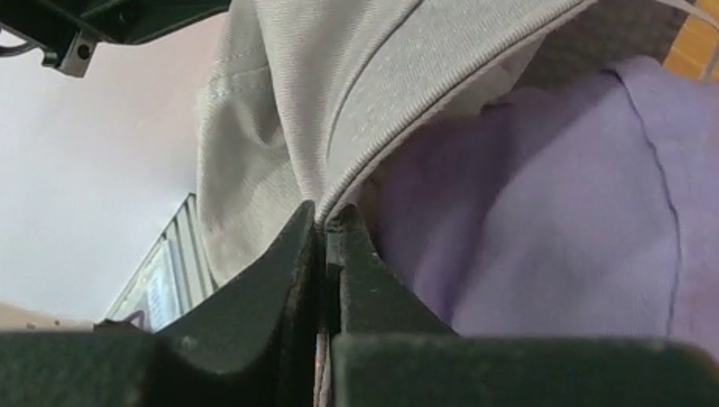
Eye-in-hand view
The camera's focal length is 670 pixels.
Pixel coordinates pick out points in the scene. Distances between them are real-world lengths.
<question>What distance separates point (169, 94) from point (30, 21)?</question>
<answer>Somewhere around 59.8 centimeters.</answer>
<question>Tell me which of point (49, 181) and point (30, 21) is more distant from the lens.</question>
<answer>Point (49, 181) is more distant.</answer>
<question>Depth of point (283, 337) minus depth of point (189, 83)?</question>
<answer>Approximately -74.9 centimeters.</answer>
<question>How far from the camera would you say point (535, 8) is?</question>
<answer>The depth is 13.4 centimeters.</answer>
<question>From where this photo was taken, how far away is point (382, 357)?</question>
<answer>The camera is 3.4 centimeters from point (382, 357).</answer>
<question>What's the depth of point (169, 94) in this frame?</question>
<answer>I'd estimate 83.0 centimeters.</answer>
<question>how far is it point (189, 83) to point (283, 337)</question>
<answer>About 79.4 centimeters apart.</answer>
